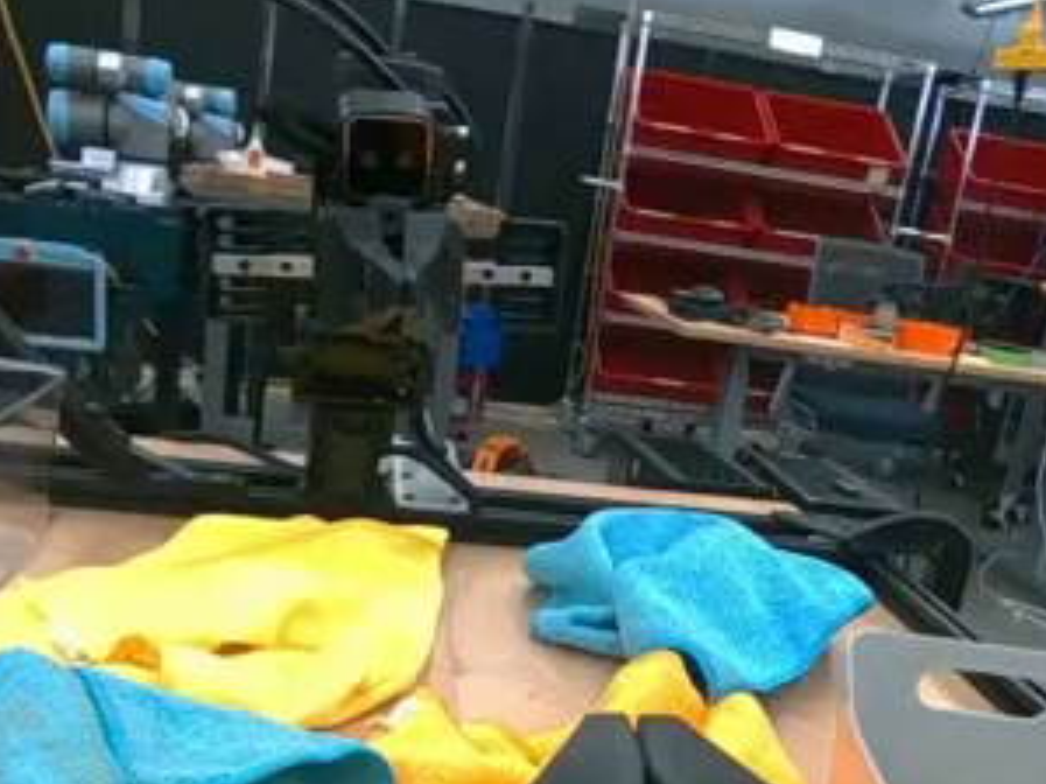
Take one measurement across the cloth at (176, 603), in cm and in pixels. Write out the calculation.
True size ≈ 20.0 cm
Opposite edges: (15, 585), (432, 634)
Apparent size = sqrt((432 - 15)^2 + (634 - 585)^2) = 420 px
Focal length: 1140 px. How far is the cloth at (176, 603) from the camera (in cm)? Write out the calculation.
Depth = focal length * true size / apparent size = 1140 * 20.0 / 420 = 54.3 cm
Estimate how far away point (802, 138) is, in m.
3.75
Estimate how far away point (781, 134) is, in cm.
374.0
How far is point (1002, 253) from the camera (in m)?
4.10
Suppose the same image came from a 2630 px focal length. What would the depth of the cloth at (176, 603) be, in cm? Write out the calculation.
Depth = focal length * true size / apparent size = 2630 * 20.0 / 420 = 125.2 cm
